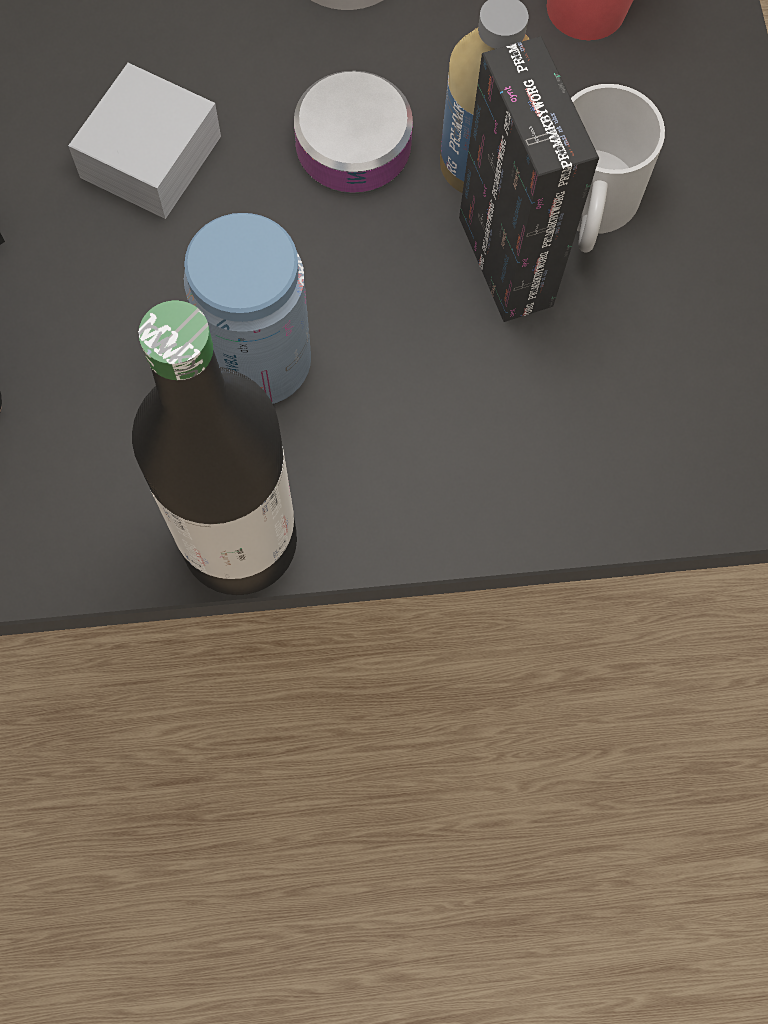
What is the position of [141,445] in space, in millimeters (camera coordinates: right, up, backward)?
(-122, 34, -624)

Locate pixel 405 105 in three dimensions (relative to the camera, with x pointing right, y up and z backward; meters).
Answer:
(0.015, 0.290, -0.885)

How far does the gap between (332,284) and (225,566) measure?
0.803 feet

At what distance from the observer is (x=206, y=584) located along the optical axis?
2.622 ft

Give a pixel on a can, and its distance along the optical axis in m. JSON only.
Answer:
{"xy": [353, 131], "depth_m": 0.877}

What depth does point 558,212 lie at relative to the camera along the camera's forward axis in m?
0.748

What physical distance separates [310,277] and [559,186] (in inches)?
8.78

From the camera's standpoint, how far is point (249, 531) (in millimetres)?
690

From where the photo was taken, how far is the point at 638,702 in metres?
1.639

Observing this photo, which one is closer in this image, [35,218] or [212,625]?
[35,218]

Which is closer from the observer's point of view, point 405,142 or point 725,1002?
point 405,142

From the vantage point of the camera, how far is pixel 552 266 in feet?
2.671

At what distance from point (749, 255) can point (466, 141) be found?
0.222 m

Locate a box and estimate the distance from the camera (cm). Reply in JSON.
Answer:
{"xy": [524, 177], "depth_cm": 72.4}

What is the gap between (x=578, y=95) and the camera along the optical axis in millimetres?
842

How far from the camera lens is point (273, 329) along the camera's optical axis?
2.438 ft

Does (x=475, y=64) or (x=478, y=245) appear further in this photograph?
(x=478, y=245)

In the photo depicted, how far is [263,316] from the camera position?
72.9cm

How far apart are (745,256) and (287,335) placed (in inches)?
13.86
